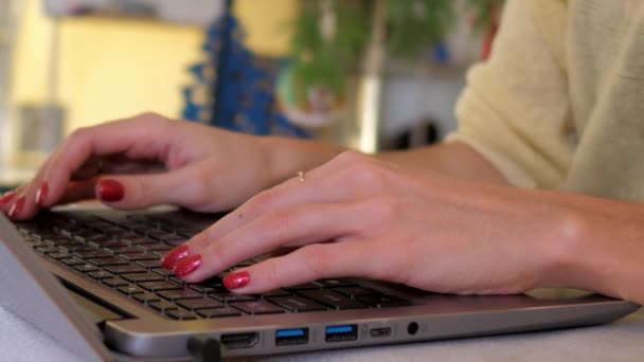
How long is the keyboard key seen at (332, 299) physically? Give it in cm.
approx. 2.8 centimetres
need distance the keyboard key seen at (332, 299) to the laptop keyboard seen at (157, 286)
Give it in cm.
approx. 7.1 centimetres
